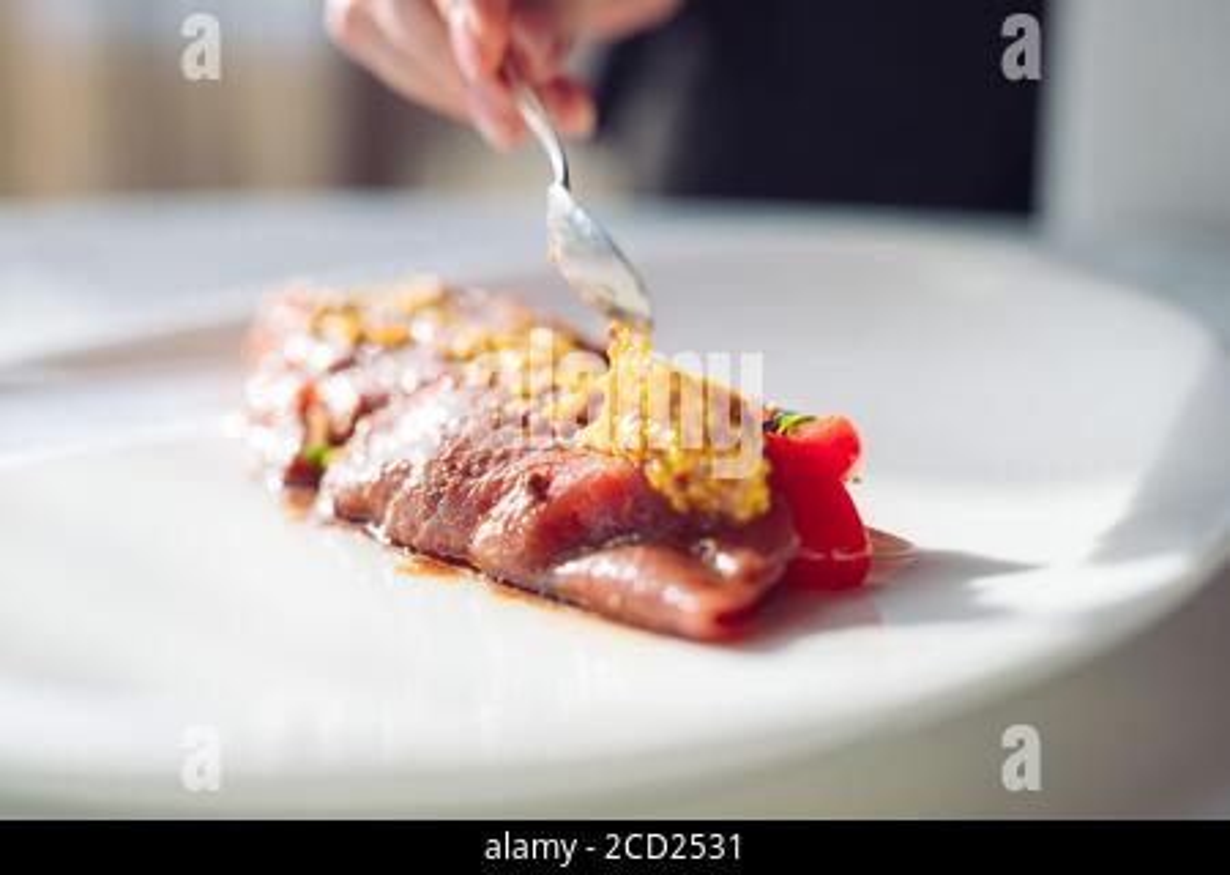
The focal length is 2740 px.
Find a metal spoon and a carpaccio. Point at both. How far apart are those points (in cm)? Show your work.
Metal spoon: at (583, 233), depth ≈ 66.8 cm
Carpaccio: at (512, 455), depth ≈ 65.5 cm
Gap in the image plane ≈ 5.7 cm
Depth gap = 66.8 - 65.5 = 1.3 cm
Straight-line distance = √(gap in the image plane² + depth gap²) = √(5.7² + 1.3²) = 5.8 cm
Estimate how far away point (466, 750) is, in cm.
52.3
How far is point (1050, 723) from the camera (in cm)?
56.8
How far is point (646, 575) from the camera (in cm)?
59.9
